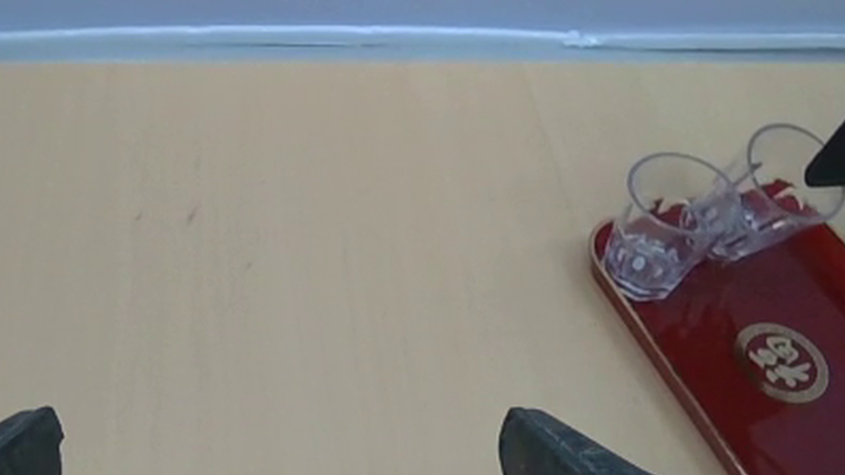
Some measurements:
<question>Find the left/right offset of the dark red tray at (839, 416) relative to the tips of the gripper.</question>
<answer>Right by 30.5 centimeters</answer>
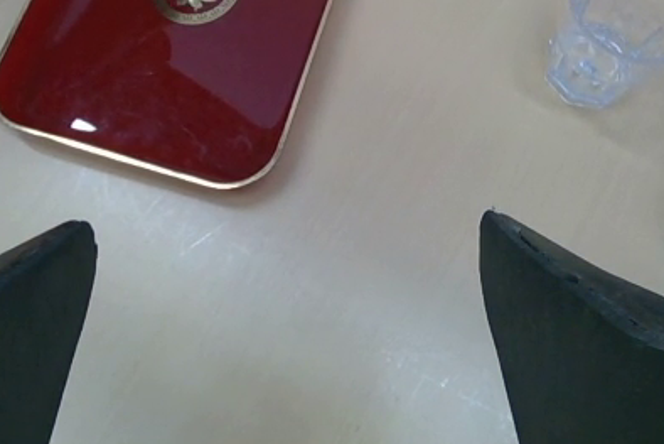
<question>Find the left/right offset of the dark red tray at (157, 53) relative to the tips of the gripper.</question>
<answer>Left by 8.0 centimeters</answer>
